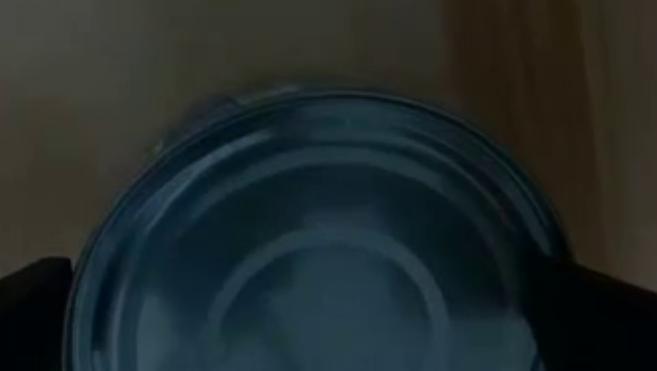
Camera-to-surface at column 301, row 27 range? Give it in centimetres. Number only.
11.7
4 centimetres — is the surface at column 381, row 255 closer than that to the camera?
No.
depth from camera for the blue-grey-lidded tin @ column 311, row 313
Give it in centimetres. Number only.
10.9
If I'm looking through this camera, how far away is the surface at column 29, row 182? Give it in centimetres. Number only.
11.3
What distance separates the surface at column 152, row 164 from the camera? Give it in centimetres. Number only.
10.0
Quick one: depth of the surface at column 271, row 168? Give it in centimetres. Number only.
10.3
